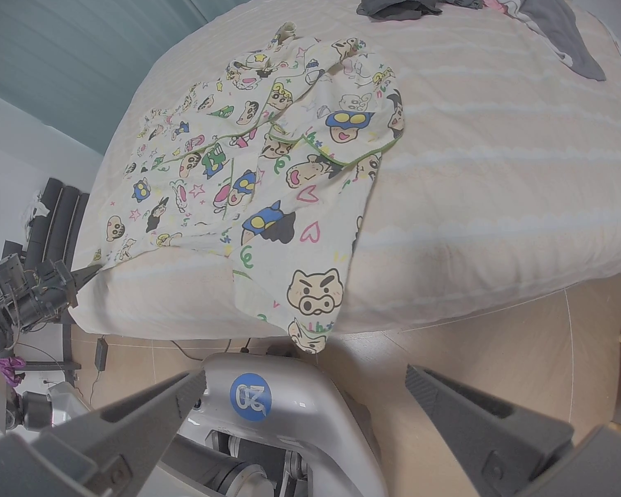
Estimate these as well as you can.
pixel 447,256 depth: 17.3 centimetres
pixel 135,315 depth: 29.0 centimetres
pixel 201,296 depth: 24.5 centimetres
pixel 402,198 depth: 19.2 centimetres
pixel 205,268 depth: 24.2 centimetres
